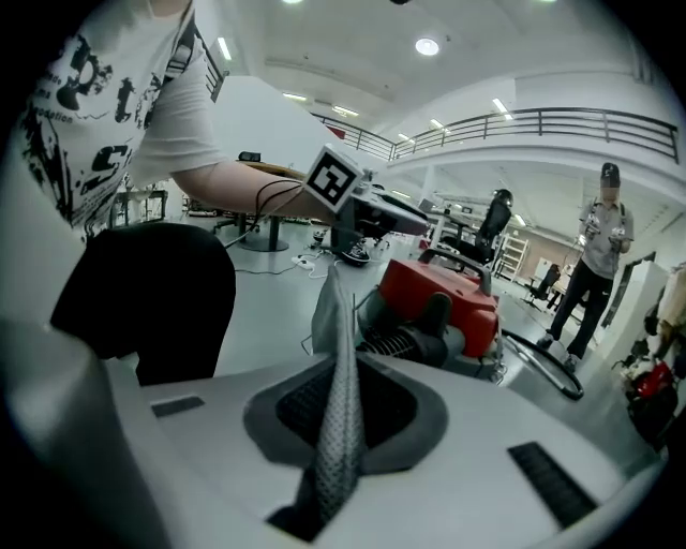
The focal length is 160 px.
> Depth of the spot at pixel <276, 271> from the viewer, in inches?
Around 43.9 inches
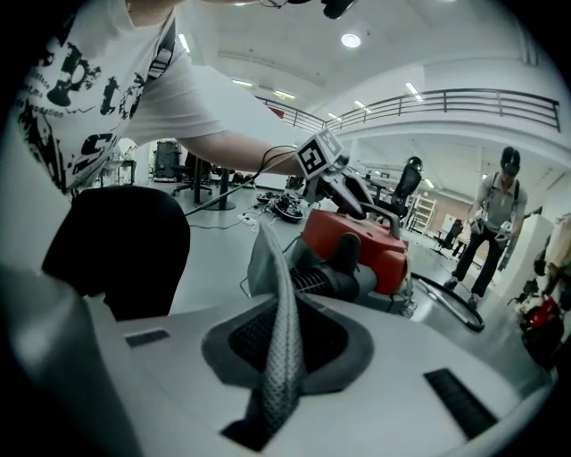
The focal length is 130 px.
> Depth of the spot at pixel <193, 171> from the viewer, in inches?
Around 67.1 inches
